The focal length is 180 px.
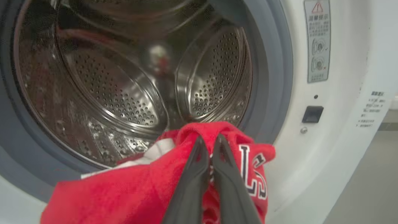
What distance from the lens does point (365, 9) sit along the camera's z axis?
140 mm

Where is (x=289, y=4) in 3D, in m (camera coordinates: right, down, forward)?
(0.077, -0.091, 0.145)

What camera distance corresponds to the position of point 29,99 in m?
0.228

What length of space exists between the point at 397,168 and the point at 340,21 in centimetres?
108.4

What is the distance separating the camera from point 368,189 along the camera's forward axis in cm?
66.0

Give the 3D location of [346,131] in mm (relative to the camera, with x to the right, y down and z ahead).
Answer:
(170, 23, 196)

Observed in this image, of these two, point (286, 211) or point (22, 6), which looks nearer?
point (22, 6)

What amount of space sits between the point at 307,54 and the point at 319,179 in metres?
0.165

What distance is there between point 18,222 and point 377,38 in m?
0.424

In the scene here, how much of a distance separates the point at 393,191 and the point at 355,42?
893mm

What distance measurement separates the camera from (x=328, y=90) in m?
0.187

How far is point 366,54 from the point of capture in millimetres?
157

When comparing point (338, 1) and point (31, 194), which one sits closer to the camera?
point (338, 1)

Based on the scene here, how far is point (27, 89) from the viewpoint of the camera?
228 mm

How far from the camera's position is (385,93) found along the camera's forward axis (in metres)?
0.179

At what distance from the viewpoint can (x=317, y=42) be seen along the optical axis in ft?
0.532

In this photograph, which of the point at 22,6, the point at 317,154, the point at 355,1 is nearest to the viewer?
the point at 355,1
